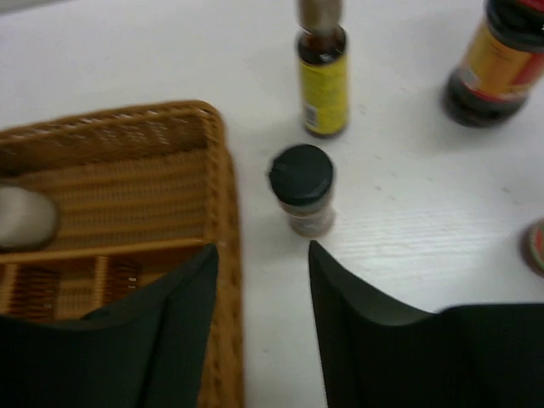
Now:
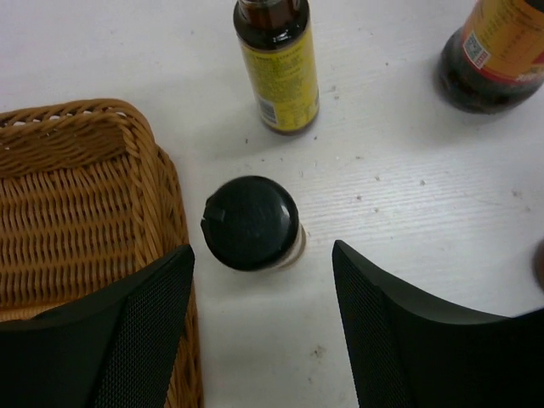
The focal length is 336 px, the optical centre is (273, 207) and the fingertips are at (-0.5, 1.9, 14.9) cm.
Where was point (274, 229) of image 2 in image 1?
[319, 178]
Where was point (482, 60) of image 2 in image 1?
[473, 83]
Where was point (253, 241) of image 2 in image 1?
[304, 186]
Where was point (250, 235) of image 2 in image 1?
[302, 181]
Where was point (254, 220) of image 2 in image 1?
[305, 172]
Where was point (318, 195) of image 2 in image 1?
[345, 184]
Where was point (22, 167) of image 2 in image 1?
[117, 153]
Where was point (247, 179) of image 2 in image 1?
[302, 147]
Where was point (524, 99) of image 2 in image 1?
[511, 116]
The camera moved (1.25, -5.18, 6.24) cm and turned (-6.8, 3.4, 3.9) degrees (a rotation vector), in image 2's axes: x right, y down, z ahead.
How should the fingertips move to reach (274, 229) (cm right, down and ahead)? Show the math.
In image 1: (319, 178)
Lens distortion: small
Corrected for the turn = (319, 178) rotated by (6.8, -3.4, -3.9) degrees = (296, 135)
Shift in y = 135 - 229 = -94 px
Pixels from centre = 135 - 207 = -72 px
Depth = (focal length · move down - pixels from centre · move ahead) / shift = (336 · (-5.18) - (-72) · 6.24) / (-94) = (-1740.48 - (-449.28)) / (-94) = -1291.2 / (-94) = 13.7 cm
Right of the camera = (x - centre x) · depth / focal length = (274 - 273) · 13.7 / 336 = 0.0 cm
Down from the camera = (y - centre y) · depth / focal length = (229 - 207) · 13.7 / 336 = 0.9 cm
Offset = (right, down, depth) - fingertips = (0.0, 0.9, 13.7) - (-0.5, 1.9, 14.9) = (0.5, -1.0, -1.2) cm
Between the fingers? maybe
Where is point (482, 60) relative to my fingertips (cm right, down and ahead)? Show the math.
In image 1: (473, 83)
Lens distortion: small
Corrected for the turn = (473, 83) rotated by (6.8, -3.4, -3.9) degrees = (447, 27)
Shift in x = 447 - 482 = -35 px
Pixels from centre = 447 - 273 = 174 px
Depth = (focal length · move right - pixels from centre · move ahead) / shift = (336 · 1.25 - 174 · 6.24) / (-35) = (420 - 1085.76) / (-35) = -665.76 / (-35) = 19.0 cm
Right of the camera ≈ 12.0 cm
Down from the camera ≈ -8.5 cm
Offset = (right, down, depth) - fingertips = (12.0, -8.5, 19.0) - (-0.5, 1.9, 14.9) = (12.5, -10.4, 4.1) cm
Between the fingers? no
